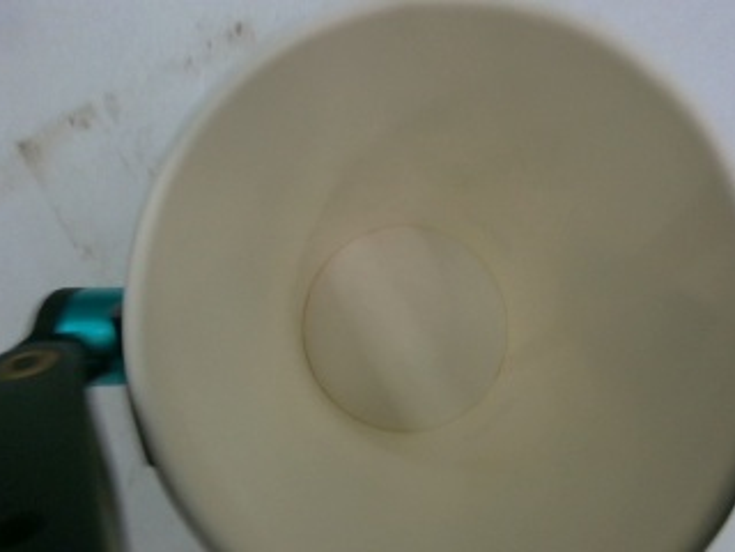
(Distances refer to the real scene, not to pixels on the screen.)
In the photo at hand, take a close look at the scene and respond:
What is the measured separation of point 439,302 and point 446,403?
0.02 meters

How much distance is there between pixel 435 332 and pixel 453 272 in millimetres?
13

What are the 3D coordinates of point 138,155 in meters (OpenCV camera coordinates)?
(-0.065, -0.034, 0.142)

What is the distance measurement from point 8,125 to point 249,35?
73 millimetres

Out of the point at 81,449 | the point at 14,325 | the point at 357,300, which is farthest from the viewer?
the point at 14,325

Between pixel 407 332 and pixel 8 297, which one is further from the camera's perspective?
pixel 8 297

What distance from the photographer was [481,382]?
10.1cm

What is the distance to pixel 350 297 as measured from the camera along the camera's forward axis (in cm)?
10.1

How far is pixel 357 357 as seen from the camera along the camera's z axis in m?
0.10

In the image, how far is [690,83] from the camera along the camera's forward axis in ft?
0.49

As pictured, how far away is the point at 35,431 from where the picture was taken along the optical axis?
0.161ft

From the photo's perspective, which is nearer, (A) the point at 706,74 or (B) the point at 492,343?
(B) the point at 492,343

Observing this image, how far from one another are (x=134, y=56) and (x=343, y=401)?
0.12 metres

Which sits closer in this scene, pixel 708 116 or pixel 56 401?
pixel 56 401

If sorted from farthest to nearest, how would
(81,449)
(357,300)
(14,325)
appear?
(14,325) > (357,300) > (81,449)

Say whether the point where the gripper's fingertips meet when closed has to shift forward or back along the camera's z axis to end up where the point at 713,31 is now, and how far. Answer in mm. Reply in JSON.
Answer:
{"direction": "forward", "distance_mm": 39}

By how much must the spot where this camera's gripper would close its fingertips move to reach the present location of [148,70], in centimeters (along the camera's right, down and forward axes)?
(-7.5, -6.7, 3.5)

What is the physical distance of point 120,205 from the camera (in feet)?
0.46

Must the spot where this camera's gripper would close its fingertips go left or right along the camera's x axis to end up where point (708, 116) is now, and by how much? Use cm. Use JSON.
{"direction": "right", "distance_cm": 9.1}

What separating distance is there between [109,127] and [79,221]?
2.9 centimetres

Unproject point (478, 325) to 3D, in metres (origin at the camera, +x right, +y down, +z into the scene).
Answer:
(0.023, 0.010, 0.103)

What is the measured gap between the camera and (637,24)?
0.15 m

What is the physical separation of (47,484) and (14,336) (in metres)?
0.11

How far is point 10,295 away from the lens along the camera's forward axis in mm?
134

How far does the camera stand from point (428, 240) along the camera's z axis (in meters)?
0.10

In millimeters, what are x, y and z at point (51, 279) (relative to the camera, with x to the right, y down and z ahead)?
(-85, 1, 135)

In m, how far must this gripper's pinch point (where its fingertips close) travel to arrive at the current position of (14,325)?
0.11
